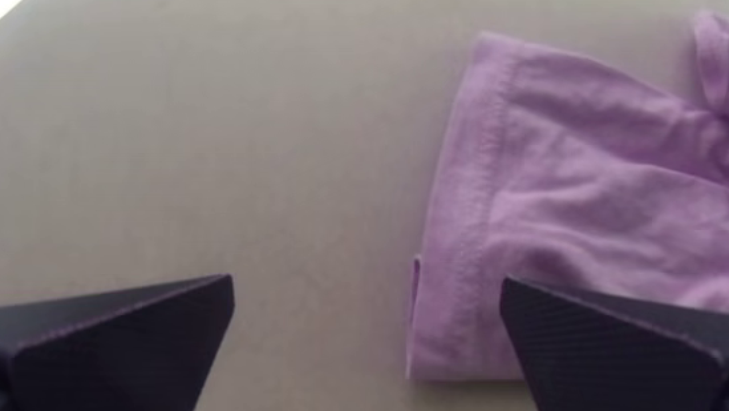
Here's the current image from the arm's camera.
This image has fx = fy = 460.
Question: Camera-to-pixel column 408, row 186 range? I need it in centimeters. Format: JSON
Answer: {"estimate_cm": 20.9}

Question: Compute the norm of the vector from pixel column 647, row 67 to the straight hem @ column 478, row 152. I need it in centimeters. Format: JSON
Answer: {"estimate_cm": 12.2}

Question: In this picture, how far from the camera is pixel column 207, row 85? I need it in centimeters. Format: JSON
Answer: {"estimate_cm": 24.0}

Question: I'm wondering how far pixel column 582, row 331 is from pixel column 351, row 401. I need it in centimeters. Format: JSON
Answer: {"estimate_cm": 13.3}

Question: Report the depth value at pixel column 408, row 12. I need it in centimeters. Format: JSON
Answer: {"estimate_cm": 23.7}

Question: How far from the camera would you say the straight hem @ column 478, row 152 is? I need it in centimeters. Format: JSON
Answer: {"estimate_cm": 18.9}

